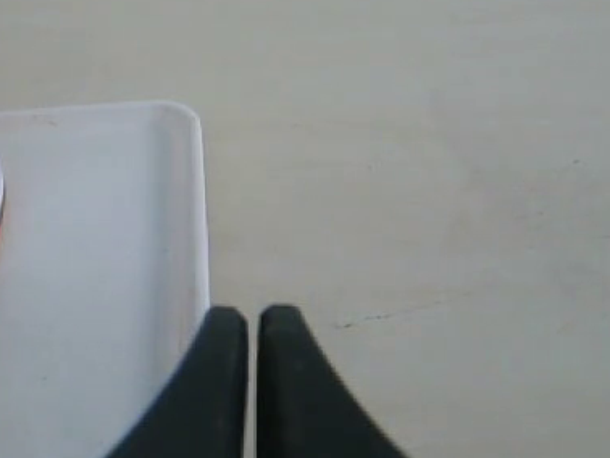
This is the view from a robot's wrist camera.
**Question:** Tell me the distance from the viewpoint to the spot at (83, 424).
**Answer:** roughly 31.6 cm

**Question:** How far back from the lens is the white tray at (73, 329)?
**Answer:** roughly 35.2 cm

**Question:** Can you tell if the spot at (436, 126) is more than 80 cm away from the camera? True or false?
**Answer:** false

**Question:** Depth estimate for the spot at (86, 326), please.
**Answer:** roughly 35.3 cm

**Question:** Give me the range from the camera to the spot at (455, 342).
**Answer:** roughly 34.9 cm

